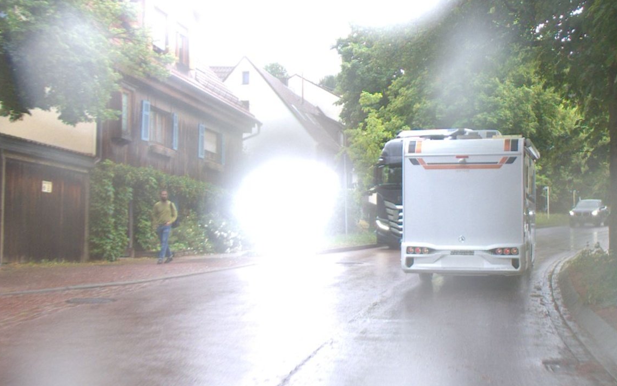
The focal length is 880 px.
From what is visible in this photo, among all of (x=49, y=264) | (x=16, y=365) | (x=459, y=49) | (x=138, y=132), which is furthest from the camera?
(x=138, y=132)

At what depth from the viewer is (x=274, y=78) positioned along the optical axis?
5361cm

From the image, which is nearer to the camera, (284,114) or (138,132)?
(138,132)

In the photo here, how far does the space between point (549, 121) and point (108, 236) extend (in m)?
30.6

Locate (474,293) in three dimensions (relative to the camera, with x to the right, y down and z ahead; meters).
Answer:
(2.88, 1.67, 15.10)

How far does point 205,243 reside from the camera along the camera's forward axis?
28.1 m

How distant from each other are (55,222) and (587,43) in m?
15.2

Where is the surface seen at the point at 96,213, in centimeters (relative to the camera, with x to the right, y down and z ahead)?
(-557, 53, 2384)

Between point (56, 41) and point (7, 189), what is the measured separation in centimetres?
519

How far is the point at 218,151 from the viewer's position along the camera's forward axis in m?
33.7

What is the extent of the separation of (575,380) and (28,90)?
15086mm

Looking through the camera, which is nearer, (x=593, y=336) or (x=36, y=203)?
(x=593, y=336)

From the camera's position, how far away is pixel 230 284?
55.3 feet

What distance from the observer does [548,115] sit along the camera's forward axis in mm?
47780

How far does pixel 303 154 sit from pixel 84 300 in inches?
1336

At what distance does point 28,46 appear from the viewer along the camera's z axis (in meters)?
16.7

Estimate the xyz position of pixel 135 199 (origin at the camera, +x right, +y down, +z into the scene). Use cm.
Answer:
(-505, 19, 2645)

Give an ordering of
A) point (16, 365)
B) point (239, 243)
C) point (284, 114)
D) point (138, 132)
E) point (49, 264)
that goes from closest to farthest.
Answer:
point (16, 365) → point (49, 264) → point (138, 132) → point (239, 243) → point (284, 114)

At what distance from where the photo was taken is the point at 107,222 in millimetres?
24048

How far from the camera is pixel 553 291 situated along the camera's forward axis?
14.6m

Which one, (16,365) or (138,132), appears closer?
(16,365)

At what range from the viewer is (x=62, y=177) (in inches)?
892

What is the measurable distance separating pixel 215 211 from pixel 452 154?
58.5 feet
